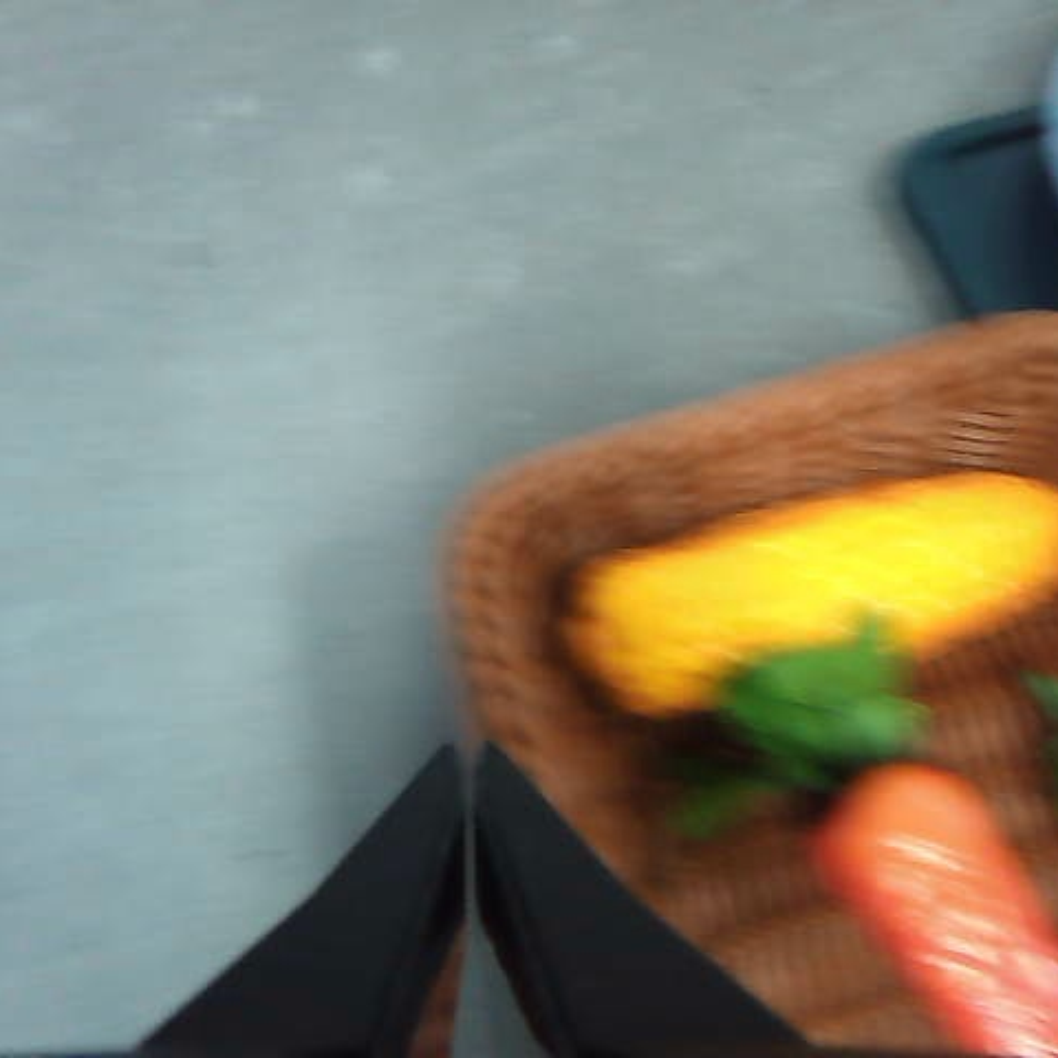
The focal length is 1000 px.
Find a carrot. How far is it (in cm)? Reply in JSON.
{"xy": [911, 849], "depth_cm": 22.7}
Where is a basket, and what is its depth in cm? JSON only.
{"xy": [1043, 395], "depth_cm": 27.5}
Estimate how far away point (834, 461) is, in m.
0.286
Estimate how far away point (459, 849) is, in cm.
10.2
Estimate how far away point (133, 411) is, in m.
0.394
